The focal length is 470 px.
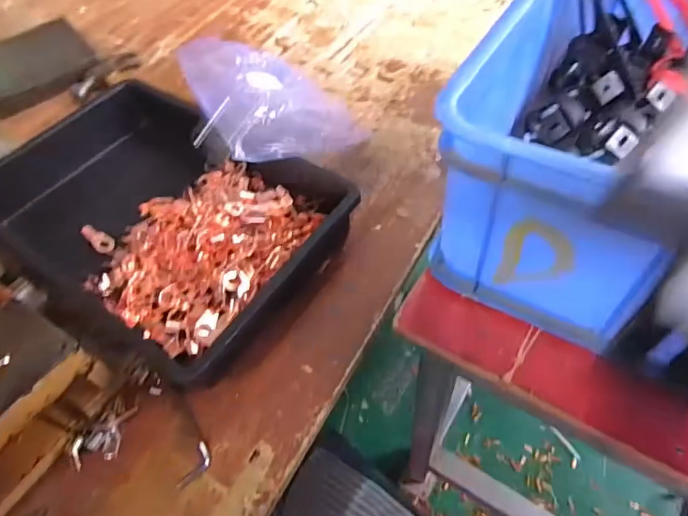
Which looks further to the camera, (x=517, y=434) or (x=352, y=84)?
(x=517, y=434)

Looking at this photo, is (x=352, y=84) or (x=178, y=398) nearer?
(x=178, y=398)

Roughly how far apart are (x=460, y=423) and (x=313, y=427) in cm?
77.1

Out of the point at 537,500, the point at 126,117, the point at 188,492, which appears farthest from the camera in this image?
the point at 537,500

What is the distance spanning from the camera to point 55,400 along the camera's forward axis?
38.3 cm

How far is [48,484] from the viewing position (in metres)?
0.398

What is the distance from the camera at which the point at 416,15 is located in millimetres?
758

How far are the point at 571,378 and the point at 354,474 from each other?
0.935ft

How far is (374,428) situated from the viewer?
43.65 inches

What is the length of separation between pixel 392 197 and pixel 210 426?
0.996 feet

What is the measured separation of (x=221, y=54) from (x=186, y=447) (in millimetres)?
511

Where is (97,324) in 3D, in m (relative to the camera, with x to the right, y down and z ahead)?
(-0.233, 0.063, 0.454)

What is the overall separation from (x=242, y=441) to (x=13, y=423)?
0.553 feet

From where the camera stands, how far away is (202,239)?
19.33 inches

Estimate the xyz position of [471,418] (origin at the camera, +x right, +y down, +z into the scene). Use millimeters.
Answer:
(293, 370, 1074)

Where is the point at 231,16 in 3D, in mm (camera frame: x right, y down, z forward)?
(-186, -400, 790)

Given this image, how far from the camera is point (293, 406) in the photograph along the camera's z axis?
0.411 m

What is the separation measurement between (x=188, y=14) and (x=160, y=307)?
57.8 cm

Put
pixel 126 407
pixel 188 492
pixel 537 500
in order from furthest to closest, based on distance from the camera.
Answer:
pixel 537 500 > pixel 126 407 > pixel 188 492

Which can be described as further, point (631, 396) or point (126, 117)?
point (126, 117)

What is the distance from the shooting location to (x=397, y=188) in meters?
0.549

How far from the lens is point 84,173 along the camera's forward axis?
2.026 ft

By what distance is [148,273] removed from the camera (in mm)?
479
